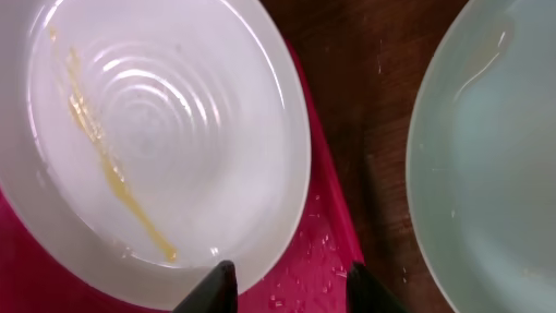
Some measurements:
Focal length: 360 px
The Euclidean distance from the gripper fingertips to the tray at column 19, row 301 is 0.27 metres.
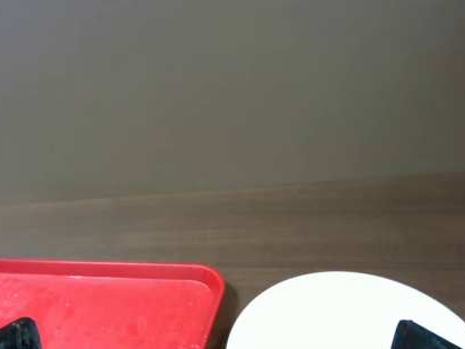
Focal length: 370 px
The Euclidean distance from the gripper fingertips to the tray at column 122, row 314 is 0.32 metres.
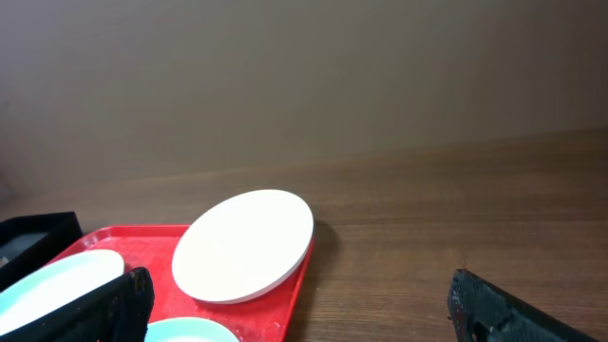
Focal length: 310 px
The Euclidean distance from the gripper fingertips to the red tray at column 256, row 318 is 0.25 metres.
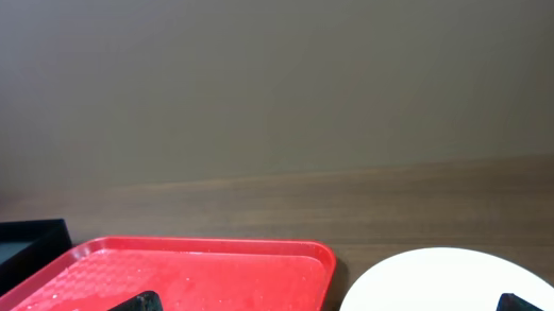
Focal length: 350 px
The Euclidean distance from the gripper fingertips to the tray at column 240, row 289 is 0.32 metres.
